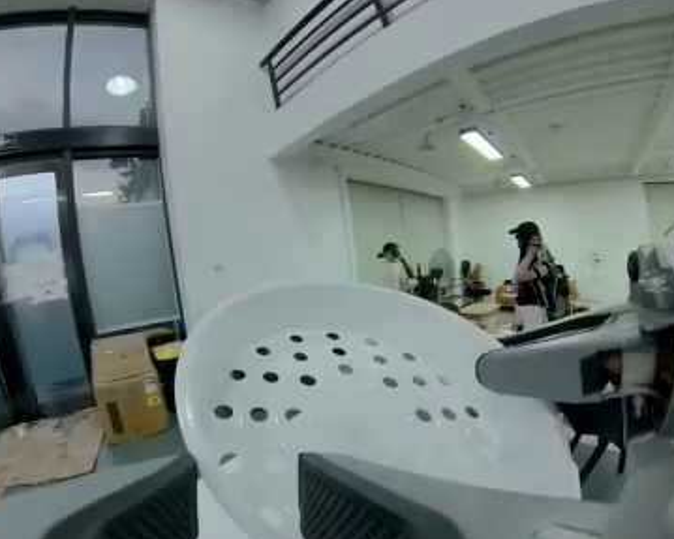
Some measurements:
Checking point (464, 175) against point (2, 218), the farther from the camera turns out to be point (464, 175).
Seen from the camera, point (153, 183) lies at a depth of 8 feet.
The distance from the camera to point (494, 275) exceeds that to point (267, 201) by 11 feet.
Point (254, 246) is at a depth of 10 feet.
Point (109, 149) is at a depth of 7 feet.
